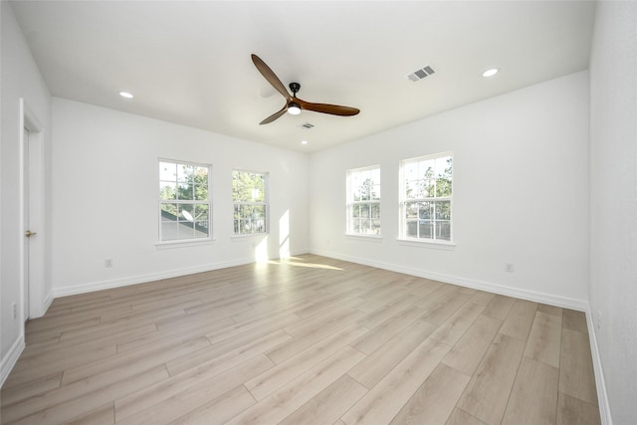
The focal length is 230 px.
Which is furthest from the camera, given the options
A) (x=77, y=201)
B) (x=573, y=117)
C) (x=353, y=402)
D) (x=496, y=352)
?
(x=77, y=201)

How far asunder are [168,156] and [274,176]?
2.17 m

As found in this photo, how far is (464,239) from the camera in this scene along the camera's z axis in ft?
11.5

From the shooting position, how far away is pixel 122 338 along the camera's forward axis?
2.11 m

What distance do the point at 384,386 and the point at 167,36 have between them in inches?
131

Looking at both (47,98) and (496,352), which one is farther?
(47,98)

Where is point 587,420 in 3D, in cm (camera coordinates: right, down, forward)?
(150, 116, 128)

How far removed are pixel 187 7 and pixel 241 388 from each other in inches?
110

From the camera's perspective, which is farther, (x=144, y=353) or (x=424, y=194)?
(x=424, y=194)

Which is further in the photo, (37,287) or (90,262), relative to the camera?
(90,262)

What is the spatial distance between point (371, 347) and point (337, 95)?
9.63ft

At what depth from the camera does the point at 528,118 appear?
294cm

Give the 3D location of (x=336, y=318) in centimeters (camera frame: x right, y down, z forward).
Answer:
(20, 113, 245)

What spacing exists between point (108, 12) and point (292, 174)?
4212mm

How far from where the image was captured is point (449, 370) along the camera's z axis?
1.67 meters

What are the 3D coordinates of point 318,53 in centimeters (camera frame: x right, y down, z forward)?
(0, -158, 229)

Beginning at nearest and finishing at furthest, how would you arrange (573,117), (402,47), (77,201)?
(402,47) < (573,117) < (77,201)

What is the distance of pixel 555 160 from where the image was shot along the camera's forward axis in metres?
2.76

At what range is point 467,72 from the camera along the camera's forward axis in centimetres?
262

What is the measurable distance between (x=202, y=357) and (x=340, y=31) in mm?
2963

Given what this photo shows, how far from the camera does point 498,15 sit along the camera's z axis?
187 cm

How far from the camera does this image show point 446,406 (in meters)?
1.36

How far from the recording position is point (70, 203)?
10.6 feet
